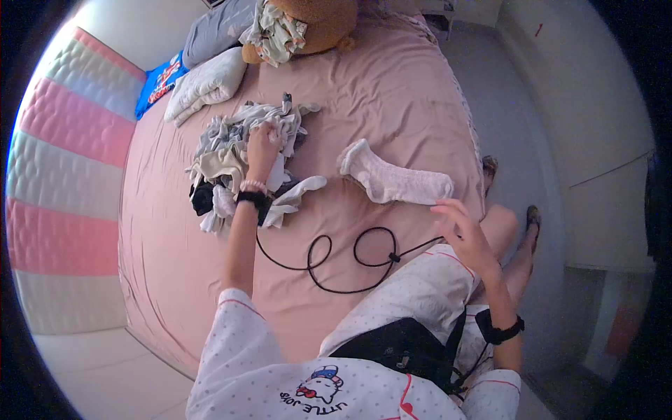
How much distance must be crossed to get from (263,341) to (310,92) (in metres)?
0.66

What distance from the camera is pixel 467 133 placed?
0.48 metres

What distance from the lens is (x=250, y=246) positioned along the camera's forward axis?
37.9cm

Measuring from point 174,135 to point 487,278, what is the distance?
3.831 ft

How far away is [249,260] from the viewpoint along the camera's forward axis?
0.38 metres

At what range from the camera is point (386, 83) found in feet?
1.81

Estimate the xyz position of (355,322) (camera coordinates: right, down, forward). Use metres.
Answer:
(0.044, 0.235, 0.392)

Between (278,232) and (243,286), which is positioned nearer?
(243,286)

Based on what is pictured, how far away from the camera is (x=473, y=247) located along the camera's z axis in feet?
0.91

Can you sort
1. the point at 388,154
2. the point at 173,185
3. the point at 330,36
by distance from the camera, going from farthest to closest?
1. the point at 173,185
2. the point at 330,36
3. the point at 388,154

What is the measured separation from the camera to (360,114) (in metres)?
0.55

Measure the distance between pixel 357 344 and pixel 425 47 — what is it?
0.88m

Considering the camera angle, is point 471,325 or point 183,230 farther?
point 183,230

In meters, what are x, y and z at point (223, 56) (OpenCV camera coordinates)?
(-0.448, -0.609, 0.624)

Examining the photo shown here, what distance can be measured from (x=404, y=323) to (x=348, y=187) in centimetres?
34.0

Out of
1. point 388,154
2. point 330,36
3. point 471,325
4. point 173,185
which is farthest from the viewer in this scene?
point 173,185

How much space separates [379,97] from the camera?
0.55m

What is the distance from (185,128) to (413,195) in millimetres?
927

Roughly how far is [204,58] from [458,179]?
1085mm

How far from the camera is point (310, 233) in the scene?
1.756 ft

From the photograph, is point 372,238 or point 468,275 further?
point 372,238

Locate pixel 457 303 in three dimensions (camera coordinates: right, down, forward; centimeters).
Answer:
(25.2, 19.7, 35.5)

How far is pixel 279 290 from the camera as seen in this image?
54.1cm
